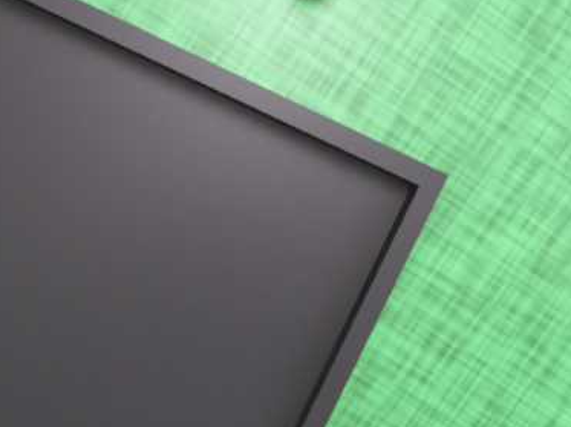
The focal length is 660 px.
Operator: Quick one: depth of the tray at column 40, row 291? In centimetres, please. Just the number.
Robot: 23.5
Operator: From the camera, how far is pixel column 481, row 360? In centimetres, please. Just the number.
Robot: 24.9
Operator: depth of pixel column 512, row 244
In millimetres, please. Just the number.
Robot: 247
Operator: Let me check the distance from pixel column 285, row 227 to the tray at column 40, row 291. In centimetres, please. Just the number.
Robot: 9.3
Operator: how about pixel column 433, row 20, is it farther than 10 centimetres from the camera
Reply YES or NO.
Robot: YES.
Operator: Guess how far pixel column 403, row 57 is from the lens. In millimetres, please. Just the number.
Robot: 242
